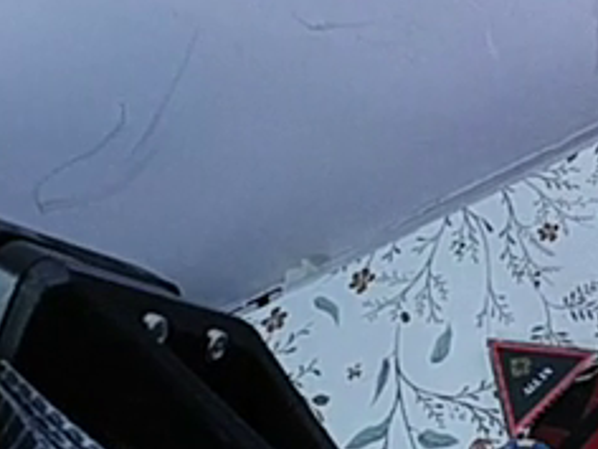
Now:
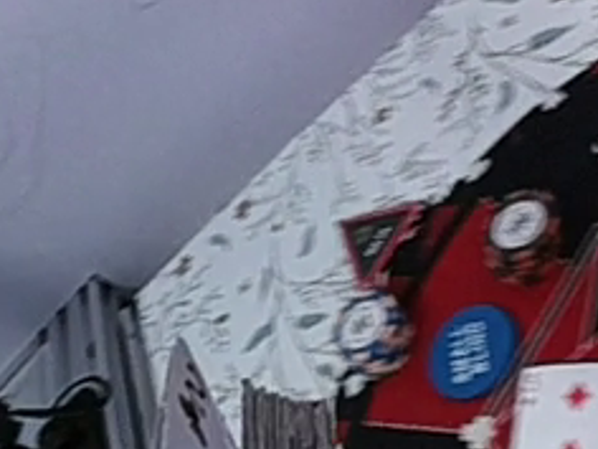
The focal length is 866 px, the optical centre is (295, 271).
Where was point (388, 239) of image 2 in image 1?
[550, 383]
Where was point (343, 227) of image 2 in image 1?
[495, 348]
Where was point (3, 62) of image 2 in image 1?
[141, 42]
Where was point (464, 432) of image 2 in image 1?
out of view
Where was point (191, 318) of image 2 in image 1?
hidden
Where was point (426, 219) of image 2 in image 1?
out of view
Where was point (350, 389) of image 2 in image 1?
out of view
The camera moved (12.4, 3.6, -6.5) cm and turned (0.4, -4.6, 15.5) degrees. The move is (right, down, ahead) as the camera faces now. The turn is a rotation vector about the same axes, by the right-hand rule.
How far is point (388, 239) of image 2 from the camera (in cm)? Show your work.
Same point in image 1: (550, 383)
Lens distortion: too large to triangulate
Depth ≈ 48.1 cm
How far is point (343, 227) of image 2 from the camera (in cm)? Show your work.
Same point in image 1: (495, 348)
Lens distortion: small
Without the rotation = (495, 348) rotated by (-0.4, 4.6, -15.5) degrees = (584, 289)
Disparity in x = 584 - 343 = 241 px
Pixels from centre = 584 - 295 = 289 px
Depth = (focal length × move right - pixels from centre × move ahead) / disparity = (866 × 12.4 - 289 × (-6.5)) / 241 = (10738.4 - (-1878.5)) / 241 = 12616.9 / 241 = 52.4 cm
